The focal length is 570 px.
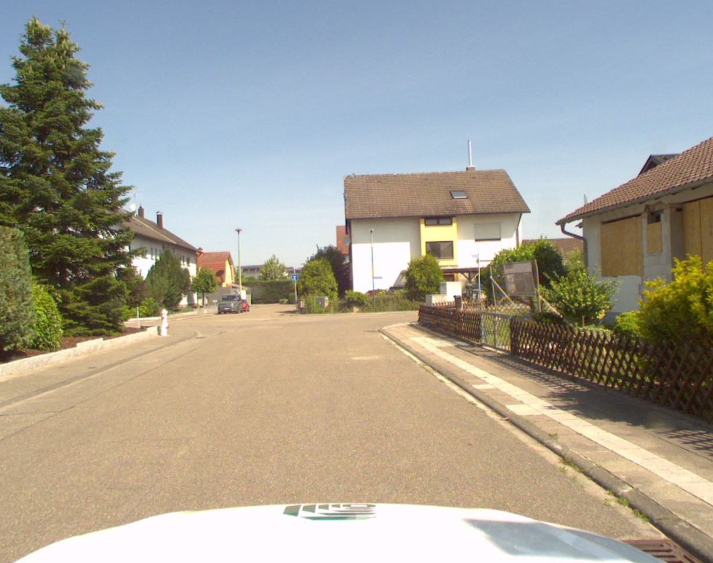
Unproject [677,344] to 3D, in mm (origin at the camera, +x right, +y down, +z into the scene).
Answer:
(3507, 694, 6467)

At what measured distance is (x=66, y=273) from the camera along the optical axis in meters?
17.9

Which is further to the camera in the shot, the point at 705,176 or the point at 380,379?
the point at 705,176

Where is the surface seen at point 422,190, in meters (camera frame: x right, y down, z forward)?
(5.07, -7.15, 45.55)

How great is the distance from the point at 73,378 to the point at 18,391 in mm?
1724

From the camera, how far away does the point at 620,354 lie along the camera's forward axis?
24.9 ft

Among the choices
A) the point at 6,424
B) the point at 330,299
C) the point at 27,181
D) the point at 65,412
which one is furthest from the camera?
the point at 330,299

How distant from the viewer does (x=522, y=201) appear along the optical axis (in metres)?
43.5

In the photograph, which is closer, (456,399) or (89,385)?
(456,399)

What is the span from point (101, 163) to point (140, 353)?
748 centimetres

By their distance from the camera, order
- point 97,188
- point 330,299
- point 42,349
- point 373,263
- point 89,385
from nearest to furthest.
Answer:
point 89,385
point 42,349
point 97,188
point 330,299
point 373,263

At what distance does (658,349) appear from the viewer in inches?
264

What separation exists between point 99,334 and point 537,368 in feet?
43.4

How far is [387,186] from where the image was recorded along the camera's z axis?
4630cm

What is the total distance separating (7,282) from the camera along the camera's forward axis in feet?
35.8

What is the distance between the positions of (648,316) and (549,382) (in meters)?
1.83

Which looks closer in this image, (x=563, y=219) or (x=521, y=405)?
(x=521, y=405)

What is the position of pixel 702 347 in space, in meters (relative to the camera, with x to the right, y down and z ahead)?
(3.44, 0.65, 5.91)

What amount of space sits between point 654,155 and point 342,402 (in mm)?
45412

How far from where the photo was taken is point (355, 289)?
43.1 meters

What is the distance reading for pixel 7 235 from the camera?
1104 centimetres

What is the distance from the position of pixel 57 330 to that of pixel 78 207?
4.88 metres

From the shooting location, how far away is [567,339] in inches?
362
